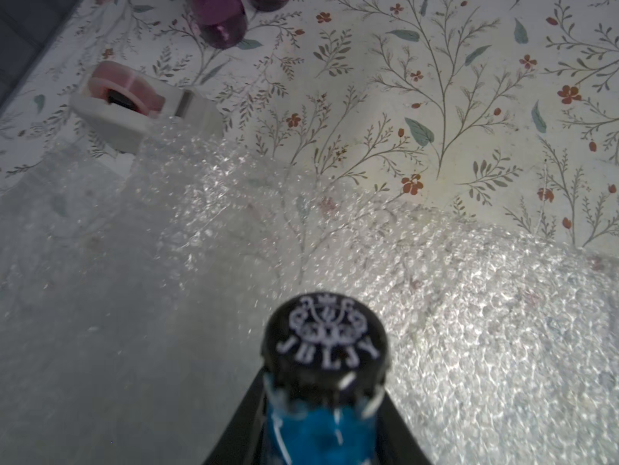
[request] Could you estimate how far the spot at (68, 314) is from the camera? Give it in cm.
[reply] 22.4 centimetres from the camera.
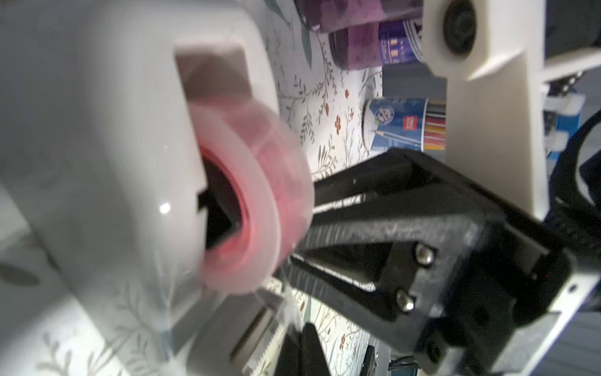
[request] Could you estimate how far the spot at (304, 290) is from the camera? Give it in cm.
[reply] 10.8 centimetres from the camera.
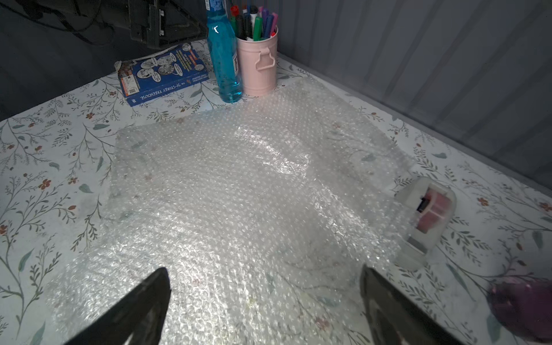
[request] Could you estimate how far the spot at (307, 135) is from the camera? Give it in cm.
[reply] 39.2 centimetres from the camera.
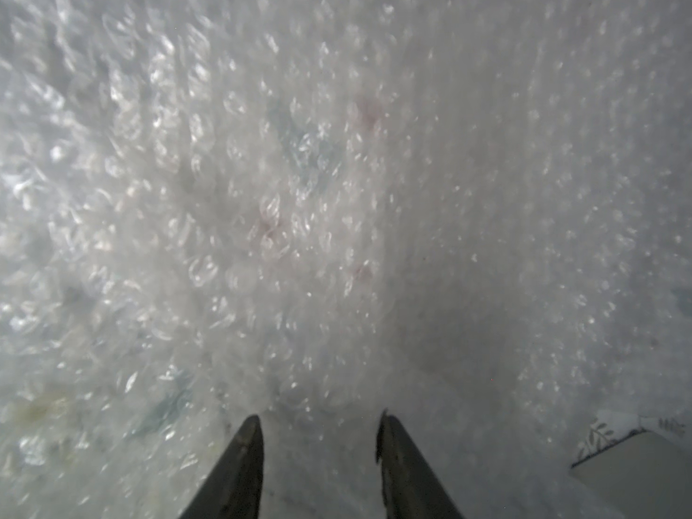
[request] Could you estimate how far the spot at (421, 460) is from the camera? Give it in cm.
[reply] 7.5 centimetres from the camera.
